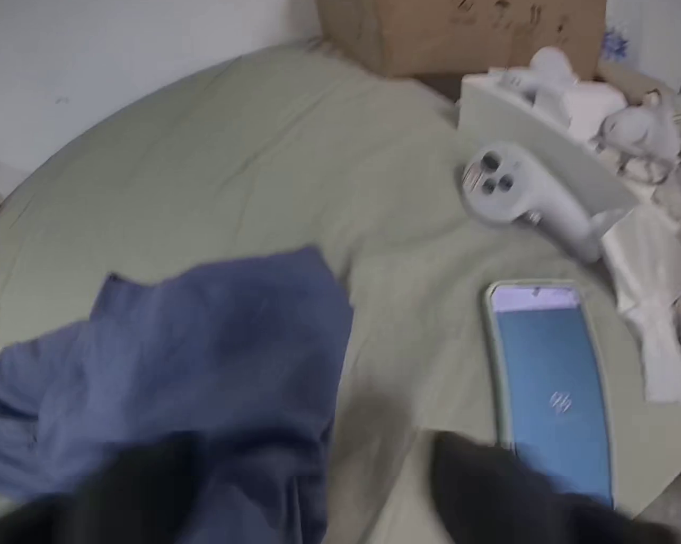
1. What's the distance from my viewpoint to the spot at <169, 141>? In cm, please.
around 39.7 cm
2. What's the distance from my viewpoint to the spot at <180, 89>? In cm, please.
around 63.2 cm
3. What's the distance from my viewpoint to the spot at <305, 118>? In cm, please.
around 36.0 cm
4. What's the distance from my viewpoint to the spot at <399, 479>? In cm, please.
around 12.8 cm
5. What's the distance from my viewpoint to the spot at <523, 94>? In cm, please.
around 23.2 cm
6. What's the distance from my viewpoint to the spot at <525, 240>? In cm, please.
around 21.1 cm
